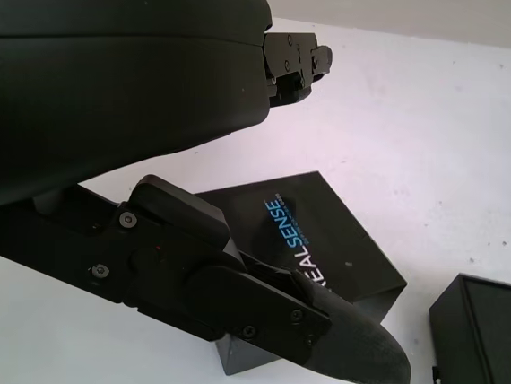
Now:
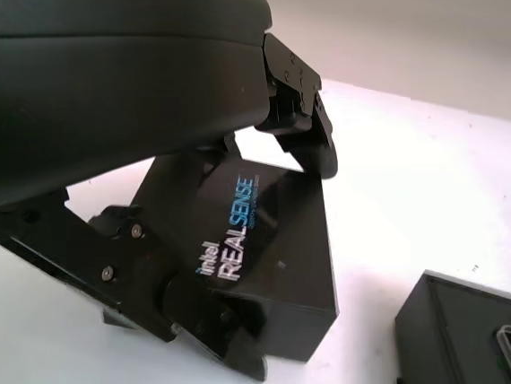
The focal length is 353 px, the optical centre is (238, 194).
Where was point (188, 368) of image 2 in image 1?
out of view
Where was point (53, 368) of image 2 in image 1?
out of view
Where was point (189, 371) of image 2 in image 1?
out of view
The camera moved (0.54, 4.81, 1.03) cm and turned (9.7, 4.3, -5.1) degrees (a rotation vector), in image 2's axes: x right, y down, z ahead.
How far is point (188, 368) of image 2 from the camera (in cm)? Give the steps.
Match in image 1: out of view, so can't triangulate
Depth by eye ≈ 13.7 cm
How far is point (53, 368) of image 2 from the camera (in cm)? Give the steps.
Match in image 1: out of view, so can't triangulate
Depth by eye ≈ 12.8 cm
